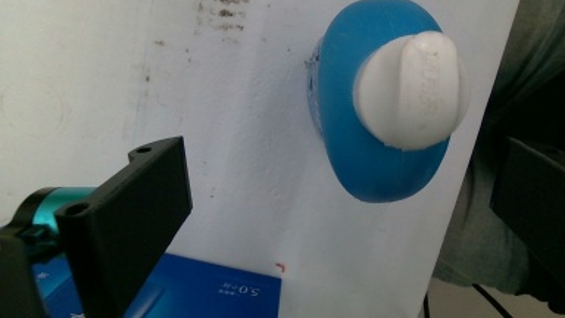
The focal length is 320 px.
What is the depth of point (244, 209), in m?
0.292
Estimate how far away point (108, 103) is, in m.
0.272
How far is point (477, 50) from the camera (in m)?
0.278
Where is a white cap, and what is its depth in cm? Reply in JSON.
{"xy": [409, 92], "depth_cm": 8.5}
